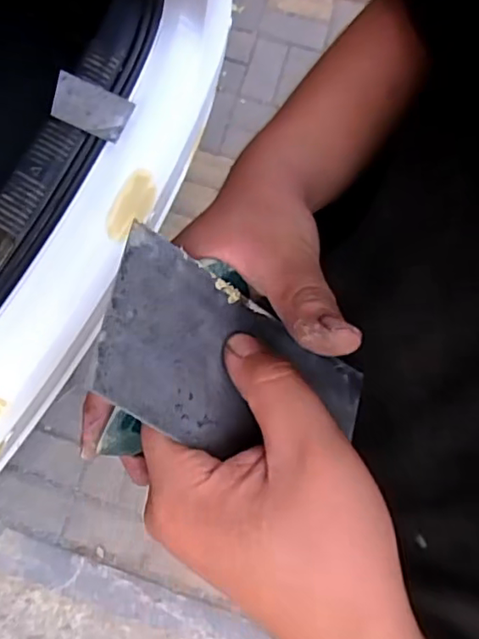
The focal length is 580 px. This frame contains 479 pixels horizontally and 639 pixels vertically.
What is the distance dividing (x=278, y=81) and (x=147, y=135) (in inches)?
34.54

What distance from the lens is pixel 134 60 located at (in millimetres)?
845

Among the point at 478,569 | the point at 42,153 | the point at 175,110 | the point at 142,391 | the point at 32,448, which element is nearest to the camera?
the point at 142,391

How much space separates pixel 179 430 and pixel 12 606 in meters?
1.30

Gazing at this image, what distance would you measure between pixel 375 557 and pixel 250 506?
0.05 m

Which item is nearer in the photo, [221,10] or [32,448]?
[221,10]

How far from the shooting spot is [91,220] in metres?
0.90

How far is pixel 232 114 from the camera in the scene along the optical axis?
1.60 meters

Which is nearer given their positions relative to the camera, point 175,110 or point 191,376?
point 191,376

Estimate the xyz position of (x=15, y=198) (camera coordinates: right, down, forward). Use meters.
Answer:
(-0.333, -0.180, 0.812)

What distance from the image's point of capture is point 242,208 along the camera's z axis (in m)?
0.28

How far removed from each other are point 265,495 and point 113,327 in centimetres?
8.5

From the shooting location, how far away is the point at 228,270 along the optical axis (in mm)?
275

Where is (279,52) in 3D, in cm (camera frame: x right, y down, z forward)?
(11.5, -76.4, 160.6)

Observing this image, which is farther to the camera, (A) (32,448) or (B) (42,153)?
(A) (32,448)

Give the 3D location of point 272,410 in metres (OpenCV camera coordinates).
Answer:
(0.011, 0.033, 0.241)

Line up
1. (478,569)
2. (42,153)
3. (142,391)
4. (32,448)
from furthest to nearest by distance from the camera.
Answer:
1. (32,448)
2. (42,153)
3. (478,569)
4. (142,391)

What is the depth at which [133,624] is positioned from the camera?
1349 mm

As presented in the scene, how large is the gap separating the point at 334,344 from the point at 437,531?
0.11 m

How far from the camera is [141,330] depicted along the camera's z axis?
0.796 feet

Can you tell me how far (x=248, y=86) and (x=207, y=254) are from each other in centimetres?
146.8

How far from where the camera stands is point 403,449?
0.985 ft

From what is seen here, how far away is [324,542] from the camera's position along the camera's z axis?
23.0cm
